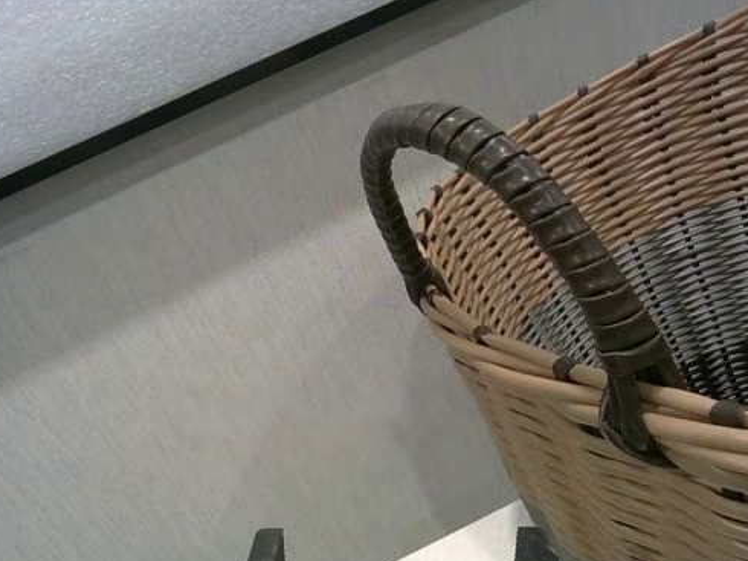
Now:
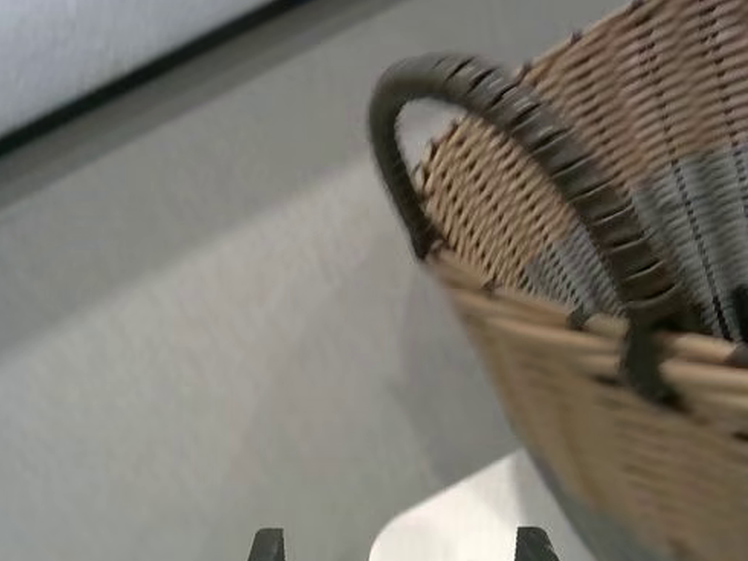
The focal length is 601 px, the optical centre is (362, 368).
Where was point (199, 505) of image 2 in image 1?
[195, 541]
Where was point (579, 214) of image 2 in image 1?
[558, 263]
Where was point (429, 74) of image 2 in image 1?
[415, 122]
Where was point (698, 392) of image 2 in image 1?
[680, 446]
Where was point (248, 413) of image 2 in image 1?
[248, 450]
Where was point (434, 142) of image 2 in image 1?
[438, 189]
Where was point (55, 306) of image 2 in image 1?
[62, 336]
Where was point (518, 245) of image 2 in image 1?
[522, 292]
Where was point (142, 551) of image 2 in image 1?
out of view
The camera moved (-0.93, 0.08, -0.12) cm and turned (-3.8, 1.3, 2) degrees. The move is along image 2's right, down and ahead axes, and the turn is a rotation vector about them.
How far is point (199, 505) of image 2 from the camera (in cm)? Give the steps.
Match in image 1: (195, 541)
Lens distortion: small
Corrected for the turn = (195, 541) rotated by (3.8, -1.3, -2) degrees = (189, 505)
Parallax in x = 189 - 199 = -10 px
Pixels from centre = 189 - 362 = -173 px
Depth = (focal length * move right - pixels from centre * move ahead) / parallax = (601 * (-0.93) - (-173) * (-0.12)) / (-10) = (-558.93 - 20.76) / (-10) = -579.69 / (-10) = 58.0 cm
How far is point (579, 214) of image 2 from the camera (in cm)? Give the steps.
Match in image 1: (558, 263)
Lens distortion: small
Corrected for the turn = (558, 263) rotated by (3.8, -1.3, -2) degrees = (541, 216)
Parallax in x = 541 - 579 = -38 px
Pixels from centre = 541 - 362 = 179 px
Depth = (focal length * move right - pixels from centre * move ahead) / parallax = (601 * (-0.93) - 179 * (-0.12)) / (-38) = (-558.93 - (-21.48)) / (-38) = -537.45 / (-38) = 14.1 cm
